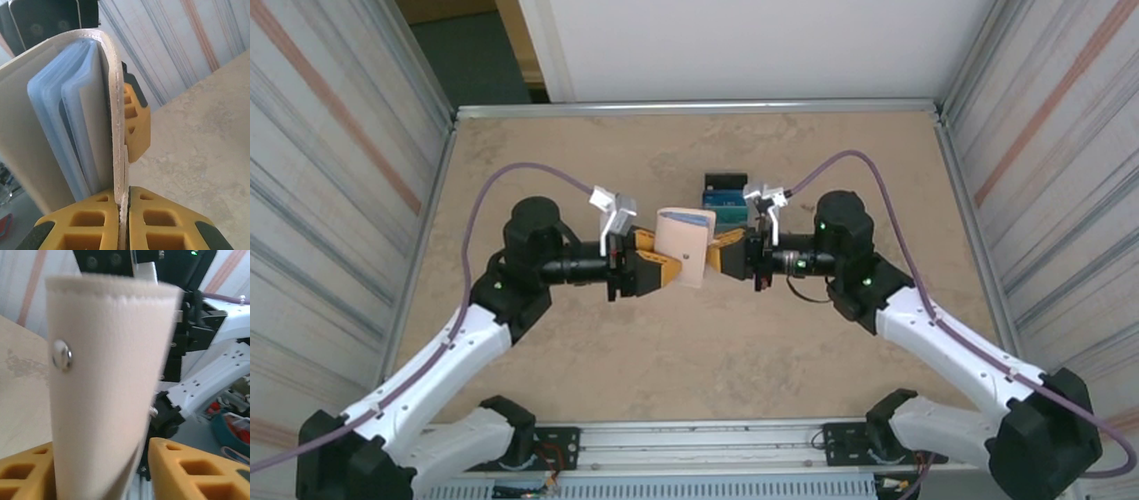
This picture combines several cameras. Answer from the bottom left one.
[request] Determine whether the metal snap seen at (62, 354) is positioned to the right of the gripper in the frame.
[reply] No
